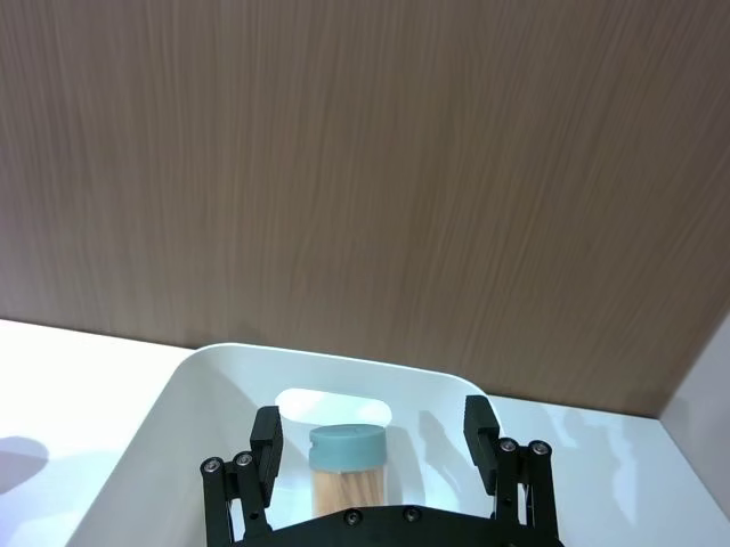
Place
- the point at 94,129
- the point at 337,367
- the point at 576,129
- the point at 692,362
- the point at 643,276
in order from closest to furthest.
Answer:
1. the point at 337,367
2. the point at 576,129
3. the point at 94,129
4. the point at 643,276
5. the point at 692,362

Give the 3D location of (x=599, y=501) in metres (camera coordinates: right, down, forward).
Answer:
(0.192, 0.185, 0.361)

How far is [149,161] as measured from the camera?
13.99 inches

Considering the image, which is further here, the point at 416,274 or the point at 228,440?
the point at 416,274

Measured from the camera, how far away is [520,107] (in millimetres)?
315

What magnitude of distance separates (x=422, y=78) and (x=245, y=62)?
0.410ft

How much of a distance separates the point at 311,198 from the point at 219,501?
10.59 inches

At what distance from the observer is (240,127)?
33.8 cm

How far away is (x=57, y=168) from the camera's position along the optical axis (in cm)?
36.3

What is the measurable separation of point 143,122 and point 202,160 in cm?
5.1

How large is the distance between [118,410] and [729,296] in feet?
1.70

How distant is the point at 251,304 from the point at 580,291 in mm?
291

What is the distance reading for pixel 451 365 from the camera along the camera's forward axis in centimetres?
43.4

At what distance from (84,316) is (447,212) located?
1.185 ft

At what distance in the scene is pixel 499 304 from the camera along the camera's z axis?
396 millimetres

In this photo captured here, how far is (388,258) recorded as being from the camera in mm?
382

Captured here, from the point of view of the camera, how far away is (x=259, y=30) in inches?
11.98

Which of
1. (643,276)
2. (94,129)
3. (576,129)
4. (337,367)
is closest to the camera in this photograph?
(337,367)

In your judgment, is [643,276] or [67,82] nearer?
[67,82]

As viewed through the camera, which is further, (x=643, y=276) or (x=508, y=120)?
(x=643, y=276)

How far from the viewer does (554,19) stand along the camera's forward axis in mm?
288

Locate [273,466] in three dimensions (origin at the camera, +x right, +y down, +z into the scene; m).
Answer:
(-0.029, 0.062, 0.144)

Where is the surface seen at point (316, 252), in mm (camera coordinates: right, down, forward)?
(-40, -19, 385)
